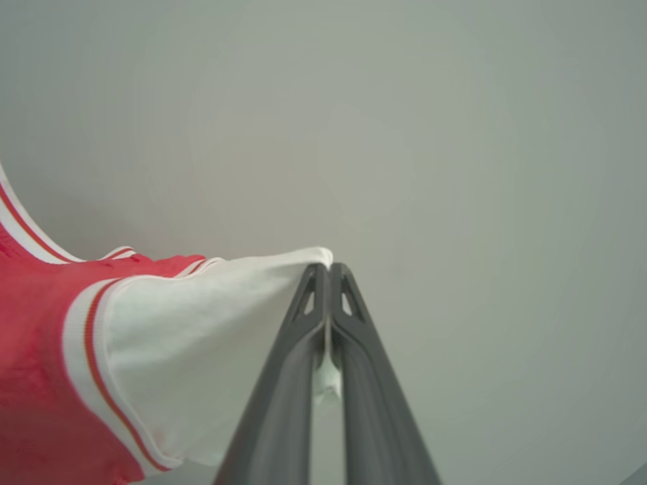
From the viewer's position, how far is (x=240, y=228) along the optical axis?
343mm

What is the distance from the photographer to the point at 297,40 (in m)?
0.294

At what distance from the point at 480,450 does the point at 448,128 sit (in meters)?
0.377

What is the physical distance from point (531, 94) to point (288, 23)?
8.93 inches

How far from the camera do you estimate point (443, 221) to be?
12.94 inches

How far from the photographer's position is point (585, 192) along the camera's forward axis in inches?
12.42

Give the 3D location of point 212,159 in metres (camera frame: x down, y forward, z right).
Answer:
(-0.081, 0.323, -0.109)

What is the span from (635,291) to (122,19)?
1.875 ft

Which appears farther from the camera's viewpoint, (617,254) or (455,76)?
(617,254)

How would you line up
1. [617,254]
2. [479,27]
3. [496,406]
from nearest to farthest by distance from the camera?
1. [479,27]
2. [617,254]
3. [496,406]

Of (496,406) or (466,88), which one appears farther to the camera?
(496,406)

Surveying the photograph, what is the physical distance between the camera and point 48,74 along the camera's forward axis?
0.310 metres

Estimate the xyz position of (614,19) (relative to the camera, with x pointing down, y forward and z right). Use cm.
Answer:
(-19.5, 28.0, 25.5)

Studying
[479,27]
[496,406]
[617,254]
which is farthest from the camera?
[496,406]

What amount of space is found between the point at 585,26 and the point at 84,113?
0.472 m

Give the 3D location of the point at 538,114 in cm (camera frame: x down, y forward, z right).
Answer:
(-11.7, 30.0, 19.5)

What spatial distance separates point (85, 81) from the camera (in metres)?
0.310

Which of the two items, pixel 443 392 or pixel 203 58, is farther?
pixel 443 392

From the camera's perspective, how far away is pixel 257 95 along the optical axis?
30.4 centimetres

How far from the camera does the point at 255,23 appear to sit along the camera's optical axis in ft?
0.958

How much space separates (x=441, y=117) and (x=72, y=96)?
14.10 inches

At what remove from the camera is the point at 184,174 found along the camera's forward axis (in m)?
0.330

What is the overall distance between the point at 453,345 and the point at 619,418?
0.692 ft
